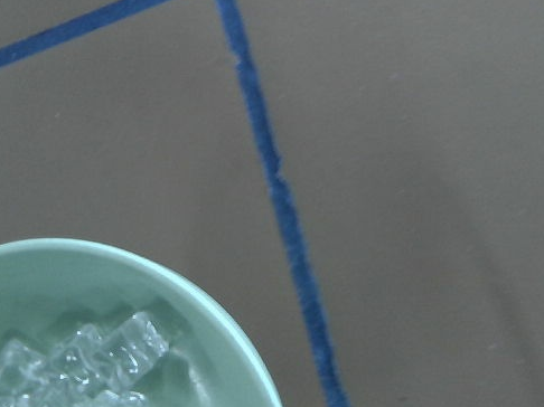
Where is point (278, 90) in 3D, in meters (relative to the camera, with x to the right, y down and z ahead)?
(0.003, -0.053, 0.241)

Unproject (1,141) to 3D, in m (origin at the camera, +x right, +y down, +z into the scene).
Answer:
(-0.141, -0.032, 0.262)

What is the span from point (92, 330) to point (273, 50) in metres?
0.15

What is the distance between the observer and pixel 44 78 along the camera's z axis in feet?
0.85

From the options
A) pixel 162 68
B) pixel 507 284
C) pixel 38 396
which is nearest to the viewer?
pixel 38 396

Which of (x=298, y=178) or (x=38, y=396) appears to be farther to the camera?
(x=298, y=178)

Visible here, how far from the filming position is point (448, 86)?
0.755 ft

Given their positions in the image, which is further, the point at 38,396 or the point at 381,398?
the point at 381,398

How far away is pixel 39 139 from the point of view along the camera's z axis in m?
0.26

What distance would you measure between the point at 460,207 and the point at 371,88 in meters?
0.07

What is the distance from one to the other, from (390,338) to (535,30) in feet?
0.48

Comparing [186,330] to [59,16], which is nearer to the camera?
[186,330]

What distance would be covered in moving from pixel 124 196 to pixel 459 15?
0.18m

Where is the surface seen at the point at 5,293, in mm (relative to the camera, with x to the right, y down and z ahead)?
(-99, 34, 189)

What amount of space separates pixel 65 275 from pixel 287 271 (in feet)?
0.32

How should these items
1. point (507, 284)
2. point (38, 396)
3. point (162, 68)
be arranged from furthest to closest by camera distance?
point (162, 68), point (507, 284), point (38, 396)

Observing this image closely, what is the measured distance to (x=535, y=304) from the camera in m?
0.22

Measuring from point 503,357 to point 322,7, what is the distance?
17.3 cm

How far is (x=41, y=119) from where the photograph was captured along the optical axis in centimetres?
25.9

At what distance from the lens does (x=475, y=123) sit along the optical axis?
0.23 m

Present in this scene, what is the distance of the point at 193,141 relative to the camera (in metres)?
0.25

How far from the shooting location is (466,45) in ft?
0.75

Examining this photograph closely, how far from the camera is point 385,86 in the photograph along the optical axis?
234 millimetres
